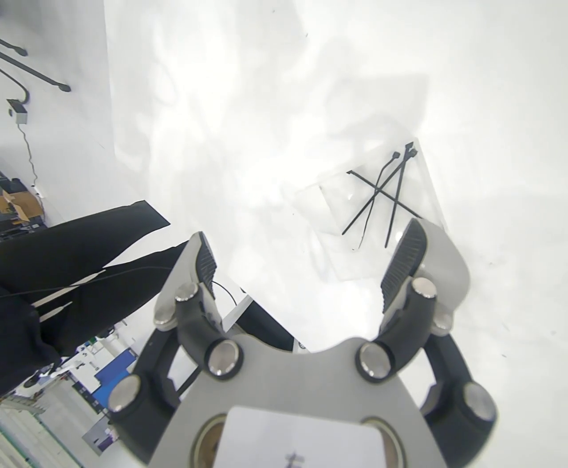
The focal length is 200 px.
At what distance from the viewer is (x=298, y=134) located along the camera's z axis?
181mm

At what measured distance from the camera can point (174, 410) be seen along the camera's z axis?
60mm

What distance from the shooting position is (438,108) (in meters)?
0.134

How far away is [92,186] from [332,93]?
2.865 m

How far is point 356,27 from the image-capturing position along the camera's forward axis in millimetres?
135

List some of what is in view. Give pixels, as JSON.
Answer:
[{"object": "clear plastic sleeve", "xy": [355, 249]}]

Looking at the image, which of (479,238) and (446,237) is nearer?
(446,237)

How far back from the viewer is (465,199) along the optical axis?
0.148 m

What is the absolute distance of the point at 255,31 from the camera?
162 millimetres

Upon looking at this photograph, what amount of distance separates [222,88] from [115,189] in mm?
2397

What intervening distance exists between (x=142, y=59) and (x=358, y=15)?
238 millimetres

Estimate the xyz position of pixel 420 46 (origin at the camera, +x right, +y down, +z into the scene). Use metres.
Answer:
(0.076, -0.109, 0.126)

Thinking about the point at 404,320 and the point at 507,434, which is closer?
the point at 404,320

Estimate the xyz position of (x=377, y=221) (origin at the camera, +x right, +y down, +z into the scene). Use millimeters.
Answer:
(71, 2, 183)

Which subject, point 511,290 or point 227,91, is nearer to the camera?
point 511,290

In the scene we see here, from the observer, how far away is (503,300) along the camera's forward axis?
16.5 cm

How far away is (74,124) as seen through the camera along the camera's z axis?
169.4 centimetres

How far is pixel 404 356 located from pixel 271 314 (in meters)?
0.299
